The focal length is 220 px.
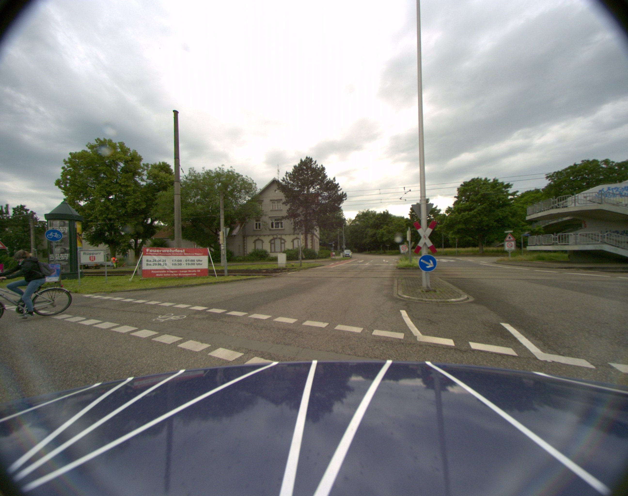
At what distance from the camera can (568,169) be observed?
39.1 meters

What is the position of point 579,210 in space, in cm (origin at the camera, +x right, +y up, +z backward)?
(1916, 293, -1601)

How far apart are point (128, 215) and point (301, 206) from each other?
105 feet

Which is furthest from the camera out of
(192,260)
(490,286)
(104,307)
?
(192,260)

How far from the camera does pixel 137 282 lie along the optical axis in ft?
42.3

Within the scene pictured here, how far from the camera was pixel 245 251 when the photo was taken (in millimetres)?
41459

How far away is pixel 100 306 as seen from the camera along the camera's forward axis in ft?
24.1

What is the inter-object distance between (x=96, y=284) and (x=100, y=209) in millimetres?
32923

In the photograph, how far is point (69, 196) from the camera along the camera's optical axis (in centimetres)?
3506

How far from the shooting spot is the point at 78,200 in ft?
117

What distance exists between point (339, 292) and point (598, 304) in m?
7.39

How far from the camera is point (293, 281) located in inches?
500

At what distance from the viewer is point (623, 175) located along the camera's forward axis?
32.5 m

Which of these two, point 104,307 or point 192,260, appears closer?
point 104,307

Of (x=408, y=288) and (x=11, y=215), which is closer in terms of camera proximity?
(x=408, y=288)

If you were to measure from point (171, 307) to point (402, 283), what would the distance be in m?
9.37

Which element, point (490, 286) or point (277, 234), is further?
point (277, 234)

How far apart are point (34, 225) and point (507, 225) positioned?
87.3 metres

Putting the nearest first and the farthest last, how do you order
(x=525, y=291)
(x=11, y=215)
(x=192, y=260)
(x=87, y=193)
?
(x=525, y=291) → (x=192, y=260) → (x=87, y=193) → (x=11, y=215)

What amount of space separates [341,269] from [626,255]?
19.6 metres

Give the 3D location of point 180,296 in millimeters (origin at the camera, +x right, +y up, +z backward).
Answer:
(-5244, -1785, -8578)

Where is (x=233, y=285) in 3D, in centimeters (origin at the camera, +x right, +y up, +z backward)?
(-423, -180, -1139)

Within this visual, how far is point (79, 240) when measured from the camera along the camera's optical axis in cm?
1503
